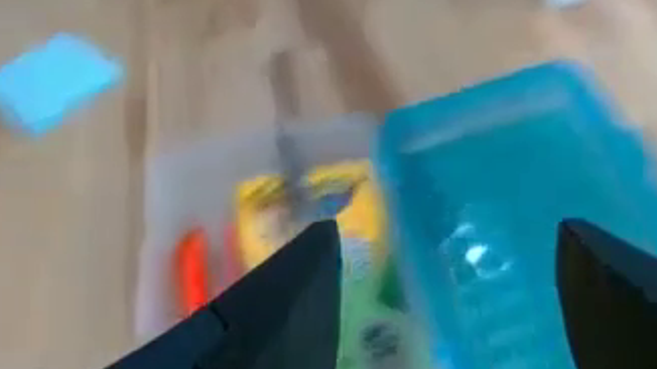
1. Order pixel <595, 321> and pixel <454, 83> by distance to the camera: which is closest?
pixel <595, 321>
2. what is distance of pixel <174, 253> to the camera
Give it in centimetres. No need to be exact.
39 cm
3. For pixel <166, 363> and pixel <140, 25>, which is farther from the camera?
pixel <140, 25>
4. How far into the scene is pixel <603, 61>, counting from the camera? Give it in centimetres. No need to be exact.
47 cm
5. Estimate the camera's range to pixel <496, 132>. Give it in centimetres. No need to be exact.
43 cm
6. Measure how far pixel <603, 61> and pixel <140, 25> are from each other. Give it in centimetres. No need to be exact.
38 cm
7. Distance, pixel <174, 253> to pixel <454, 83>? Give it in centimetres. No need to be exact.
23 cm
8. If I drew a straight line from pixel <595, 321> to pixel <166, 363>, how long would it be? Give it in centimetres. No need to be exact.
6 cm
